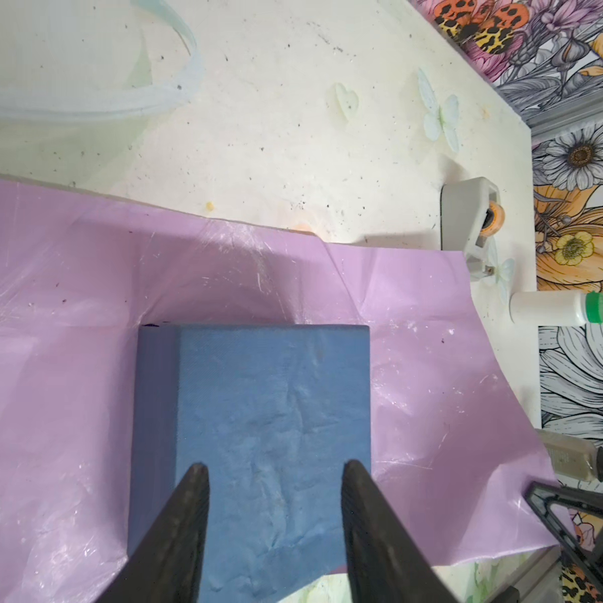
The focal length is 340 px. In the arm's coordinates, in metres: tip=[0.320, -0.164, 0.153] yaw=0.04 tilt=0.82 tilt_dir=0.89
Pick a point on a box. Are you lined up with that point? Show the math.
Box: at (266, 386)
Spot straight below the gripper: (185, 431)
Gap right in the image: about 0.042 m
Gap up in the image: about 0.014 m
Image right, in the arm's axes = (cos(yaw), sin(yaw)) = (cos(0.04), sin(0.04)) = (0.999, 0.040)
Image up, in the arm's axes = (-sin(yaw), cos(yaw)) = (-0.040, 0.999)
Move = gap right * image right + gap up * image up = 0.042 * (0.999, 0.040) + 0.014 * (-0.040, 0.999) = (0.041, 0.016) m
Goal = tip + move = (0.320, -0.164) + (0.041, 0.016) = (0.361, -0.148) m
Distance to move = sqrt(0.041^2 + 0.016^2) = 0.044 m
Lined up (within 0.02 m)? 0.044 >= 0.02, so no
